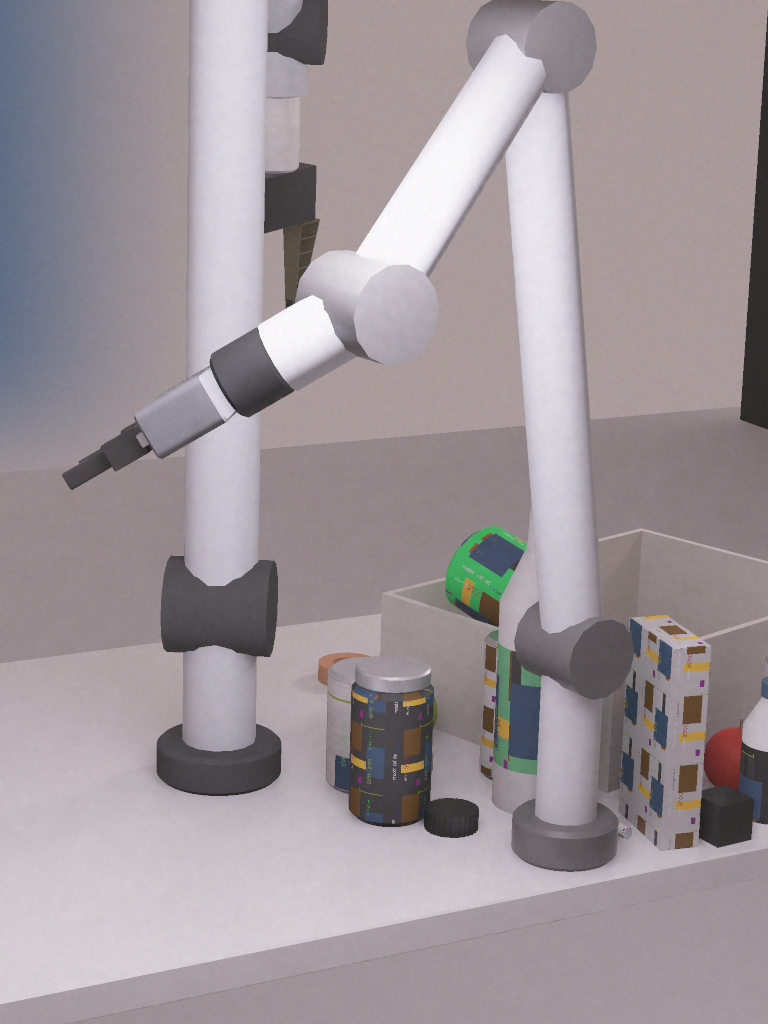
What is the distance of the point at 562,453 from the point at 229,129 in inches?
15.95

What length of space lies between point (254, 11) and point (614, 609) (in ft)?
2.852

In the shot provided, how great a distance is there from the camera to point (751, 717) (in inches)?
76.10

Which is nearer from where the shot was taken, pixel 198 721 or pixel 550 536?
pixel 550 536

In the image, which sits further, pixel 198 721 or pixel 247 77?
pixel 198 721

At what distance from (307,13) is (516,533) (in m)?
4.069

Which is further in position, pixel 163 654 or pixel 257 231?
pixel 163 654

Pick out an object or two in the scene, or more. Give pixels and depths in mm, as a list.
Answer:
- box (664, 732): 1887 mm
- block (725, 816): 1915 mm

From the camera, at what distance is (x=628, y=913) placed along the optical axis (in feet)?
12.311

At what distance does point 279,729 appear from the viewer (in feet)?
7.133

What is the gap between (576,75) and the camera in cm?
167.8

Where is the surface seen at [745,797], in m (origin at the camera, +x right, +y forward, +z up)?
(0.312, 1.931, -0.246)

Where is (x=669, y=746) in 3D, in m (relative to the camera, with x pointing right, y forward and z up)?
(0.240, 1.885, -0.197)

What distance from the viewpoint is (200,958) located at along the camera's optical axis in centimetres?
168.6

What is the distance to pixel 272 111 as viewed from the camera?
216.7cm

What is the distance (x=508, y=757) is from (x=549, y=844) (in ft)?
0.441

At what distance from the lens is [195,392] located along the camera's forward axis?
1.483m

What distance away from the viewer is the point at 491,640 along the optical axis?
2030 mm
